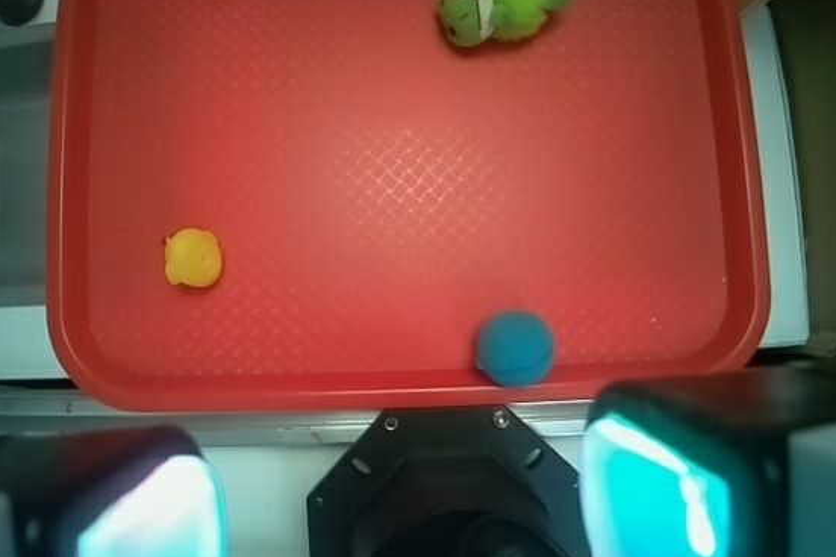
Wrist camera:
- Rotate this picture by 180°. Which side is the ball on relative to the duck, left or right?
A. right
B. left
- B
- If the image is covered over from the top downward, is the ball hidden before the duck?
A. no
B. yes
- A
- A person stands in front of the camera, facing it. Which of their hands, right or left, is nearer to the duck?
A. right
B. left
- A
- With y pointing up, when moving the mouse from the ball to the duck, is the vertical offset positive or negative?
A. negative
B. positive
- B
